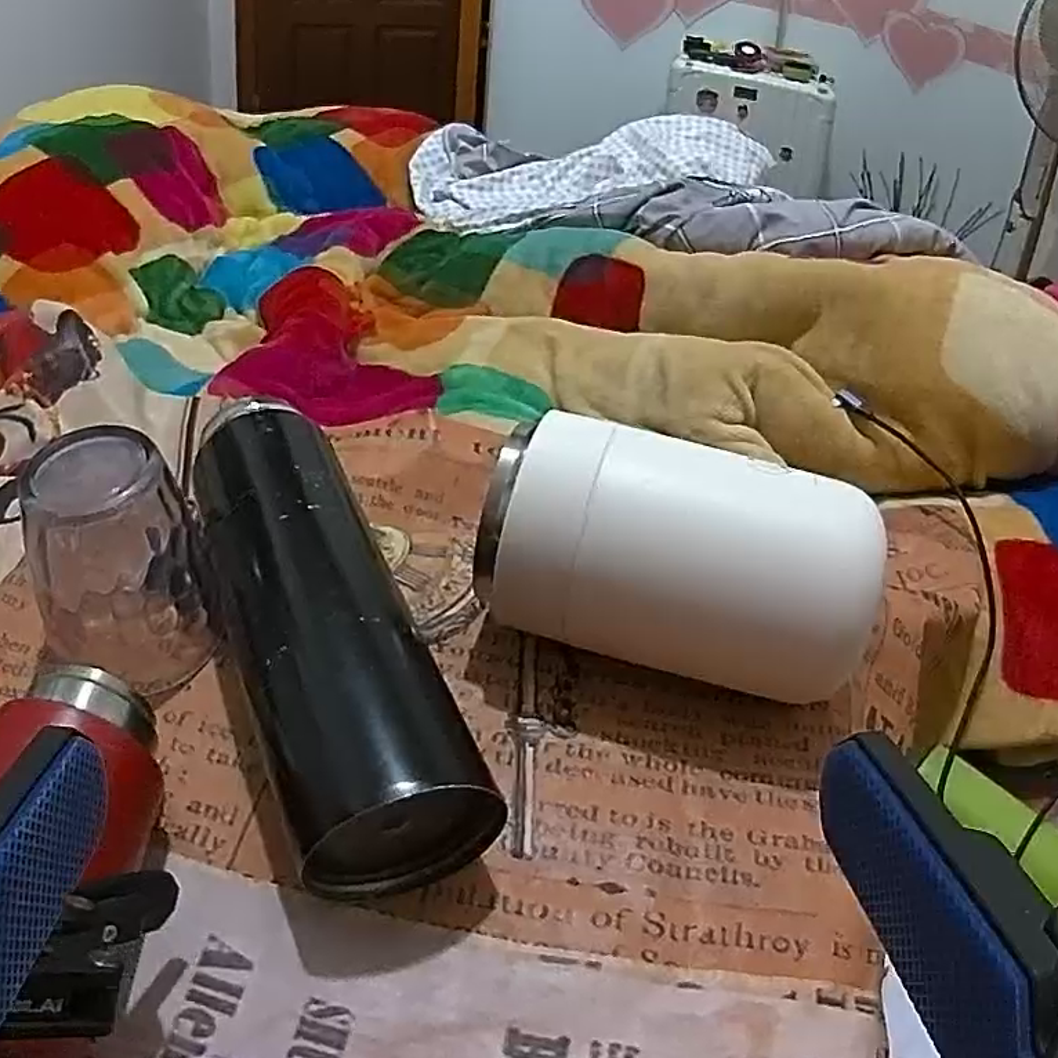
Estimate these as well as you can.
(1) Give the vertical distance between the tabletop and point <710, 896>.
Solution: Approximately 0.000 meters.
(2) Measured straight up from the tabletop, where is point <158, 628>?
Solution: Approximately 0.029 meters.
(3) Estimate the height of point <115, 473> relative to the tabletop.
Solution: Approximately 0.083 meters.
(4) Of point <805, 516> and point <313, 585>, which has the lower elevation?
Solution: Point <313, 585>.
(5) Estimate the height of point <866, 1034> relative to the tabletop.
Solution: Approximately 0.000 meters.
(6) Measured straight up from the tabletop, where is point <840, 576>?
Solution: Approximately 0.073 meters.
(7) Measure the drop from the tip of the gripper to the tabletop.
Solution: Approximately 0.145 meters.
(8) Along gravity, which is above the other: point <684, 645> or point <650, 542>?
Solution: Point <650, 542>.
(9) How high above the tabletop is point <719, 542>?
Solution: Approximately 0.075 meters.
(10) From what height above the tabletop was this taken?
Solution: Approximately 0.255 meters.
